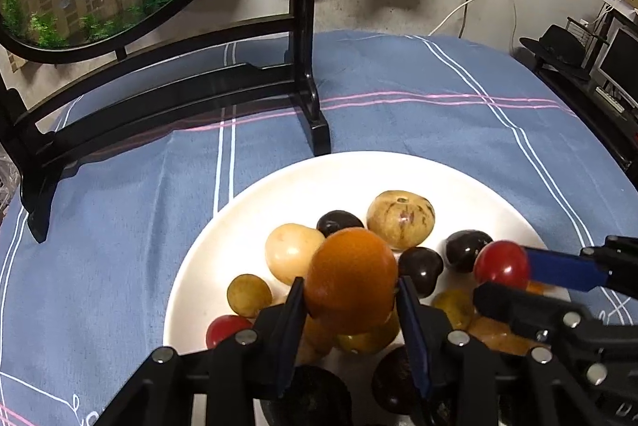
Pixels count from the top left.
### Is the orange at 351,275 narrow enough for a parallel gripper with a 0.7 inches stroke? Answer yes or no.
No

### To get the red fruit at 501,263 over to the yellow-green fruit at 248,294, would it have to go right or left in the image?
Left

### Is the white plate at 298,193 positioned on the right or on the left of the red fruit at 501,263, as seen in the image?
Left

